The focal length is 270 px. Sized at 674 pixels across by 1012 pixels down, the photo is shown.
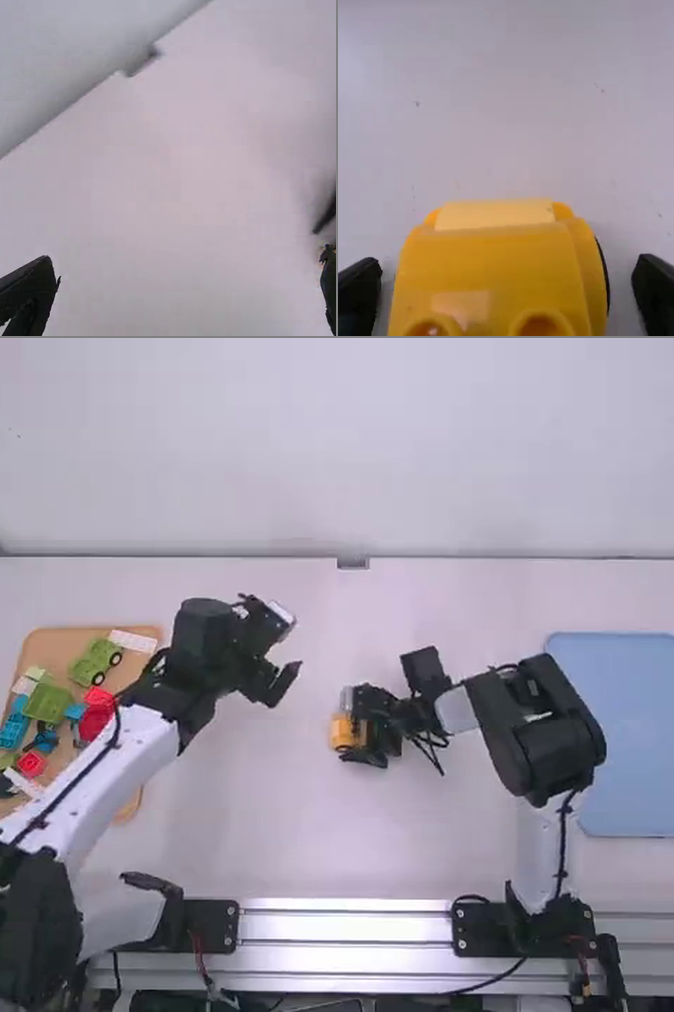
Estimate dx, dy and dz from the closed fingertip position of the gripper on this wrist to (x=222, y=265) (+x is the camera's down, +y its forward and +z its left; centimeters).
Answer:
(6.1, 17.4, -4.7)

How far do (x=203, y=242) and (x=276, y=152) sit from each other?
0.130 m

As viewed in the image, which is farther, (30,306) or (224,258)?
(224,258)

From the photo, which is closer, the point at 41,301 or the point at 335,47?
the point at 41,301

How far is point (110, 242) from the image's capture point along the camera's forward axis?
309mm

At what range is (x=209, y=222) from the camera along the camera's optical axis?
0.948ft

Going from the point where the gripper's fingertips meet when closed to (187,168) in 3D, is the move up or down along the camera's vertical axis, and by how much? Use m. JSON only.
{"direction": "up", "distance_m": 0.034}

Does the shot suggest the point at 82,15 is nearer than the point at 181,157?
No

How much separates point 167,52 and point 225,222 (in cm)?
27.3

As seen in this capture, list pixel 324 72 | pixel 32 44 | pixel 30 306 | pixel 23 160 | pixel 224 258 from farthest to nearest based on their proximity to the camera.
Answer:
pixel 23 160
pixel 32 44
pixel 324 72
pixel 224 258
pixel 30 306

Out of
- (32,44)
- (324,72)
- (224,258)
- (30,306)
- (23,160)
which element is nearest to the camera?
(30,306)

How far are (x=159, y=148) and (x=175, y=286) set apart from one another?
0.161m

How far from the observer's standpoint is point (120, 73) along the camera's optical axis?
423mm

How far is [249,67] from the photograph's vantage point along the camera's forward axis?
0.362 m

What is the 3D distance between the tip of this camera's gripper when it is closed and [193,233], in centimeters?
19.8

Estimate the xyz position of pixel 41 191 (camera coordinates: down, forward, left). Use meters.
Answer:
(0.030, 0.363, 0.162)

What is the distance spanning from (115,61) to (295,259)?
1.243 ft

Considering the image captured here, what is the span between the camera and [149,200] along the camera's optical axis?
12.52 inches

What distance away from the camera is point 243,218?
11.08 inches

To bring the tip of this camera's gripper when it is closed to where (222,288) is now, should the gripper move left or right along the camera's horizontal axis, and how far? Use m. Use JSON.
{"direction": "right", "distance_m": 0.046}

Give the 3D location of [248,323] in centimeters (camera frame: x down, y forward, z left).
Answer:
(14.2, 24.1, -7.3)

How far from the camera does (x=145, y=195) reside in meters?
0.322

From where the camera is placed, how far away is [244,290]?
9.97 inches

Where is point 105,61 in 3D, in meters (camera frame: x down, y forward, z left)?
(-0.165, 0.431, 0.095)

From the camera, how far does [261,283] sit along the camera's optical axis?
25.2 cm

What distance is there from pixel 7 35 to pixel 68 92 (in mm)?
108

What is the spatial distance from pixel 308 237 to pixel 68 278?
10.04 inches
